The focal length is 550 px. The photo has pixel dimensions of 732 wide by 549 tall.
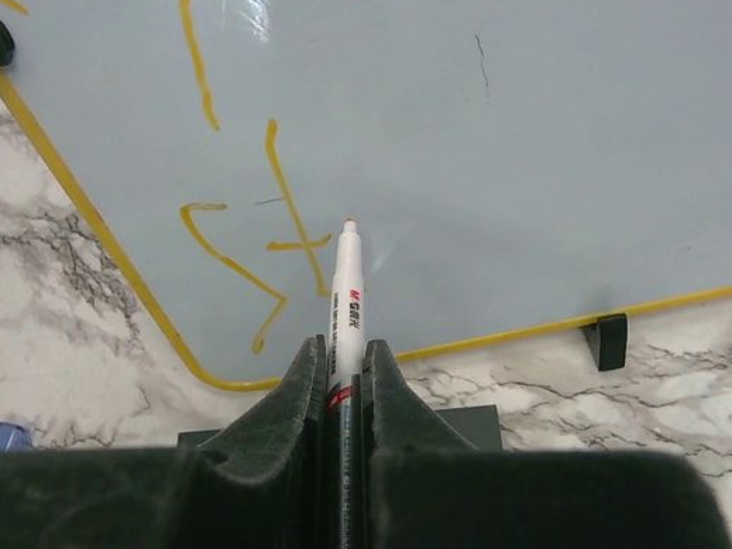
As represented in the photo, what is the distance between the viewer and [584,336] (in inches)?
11.19

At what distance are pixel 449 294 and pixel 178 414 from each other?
166mm

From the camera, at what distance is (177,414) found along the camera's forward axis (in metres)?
0.307

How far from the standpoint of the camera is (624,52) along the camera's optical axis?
191mm

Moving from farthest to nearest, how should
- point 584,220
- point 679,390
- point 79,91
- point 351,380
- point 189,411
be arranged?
point 189,411 > point 679,390 > point 584,220 > point 79,91 > point 351,380

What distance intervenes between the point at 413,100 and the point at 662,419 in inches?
7.59

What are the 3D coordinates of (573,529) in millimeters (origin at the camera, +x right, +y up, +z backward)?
(12, -14, -30)

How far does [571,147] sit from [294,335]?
0.148 meters

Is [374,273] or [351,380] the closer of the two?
[351,380]

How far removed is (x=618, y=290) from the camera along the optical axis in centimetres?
26.6

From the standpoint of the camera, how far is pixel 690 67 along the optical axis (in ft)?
0.645

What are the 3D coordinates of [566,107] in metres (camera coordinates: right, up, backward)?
(0.074, 0.061, -0.203)

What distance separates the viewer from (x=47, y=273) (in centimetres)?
36.6

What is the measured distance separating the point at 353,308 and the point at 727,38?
0.164m

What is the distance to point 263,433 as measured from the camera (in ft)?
0.275

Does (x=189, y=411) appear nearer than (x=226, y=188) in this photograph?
No

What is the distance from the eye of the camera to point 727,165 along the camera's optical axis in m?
0.226

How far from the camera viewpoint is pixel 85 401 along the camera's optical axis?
12.65 inches

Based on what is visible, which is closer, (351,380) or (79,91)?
(351,380)

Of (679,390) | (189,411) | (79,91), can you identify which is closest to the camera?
(79,91)

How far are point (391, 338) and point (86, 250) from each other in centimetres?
22.5

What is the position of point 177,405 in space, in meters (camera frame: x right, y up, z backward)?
(-0.106, -0.073, -0.309)

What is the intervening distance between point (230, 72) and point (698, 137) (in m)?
0.180
